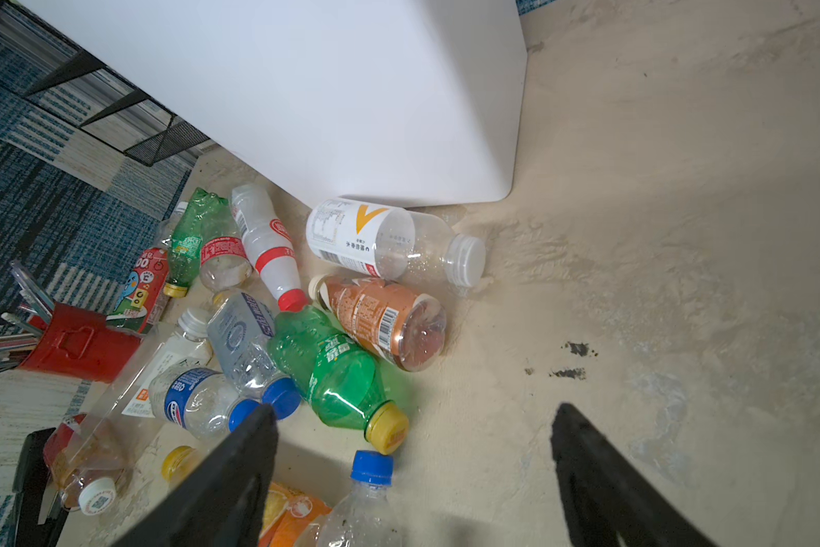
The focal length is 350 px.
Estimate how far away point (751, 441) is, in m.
0.196
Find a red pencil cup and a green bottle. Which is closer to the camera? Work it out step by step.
Red pencil cup: at (81, 349), depth ≈ 49.7 cm
Green bottle: at (333, 369), depth ≈ 28.2 cm
Comparison: 28.2 < 49.7
Answer: green bottle
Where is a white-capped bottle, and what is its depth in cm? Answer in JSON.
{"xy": [395, 243], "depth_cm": 32.4}
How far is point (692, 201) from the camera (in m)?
0.262
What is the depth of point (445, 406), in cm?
28.2
